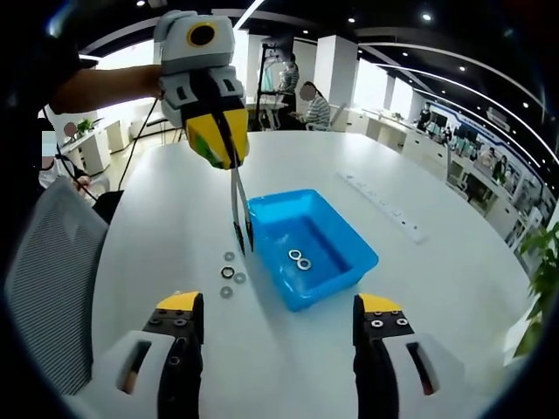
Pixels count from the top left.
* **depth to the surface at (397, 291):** 213 mm
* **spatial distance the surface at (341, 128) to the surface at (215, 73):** 4084 mm
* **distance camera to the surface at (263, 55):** 1368 mm
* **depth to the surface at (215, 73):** 139 mm
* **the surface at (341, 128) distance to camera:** 3571 mm
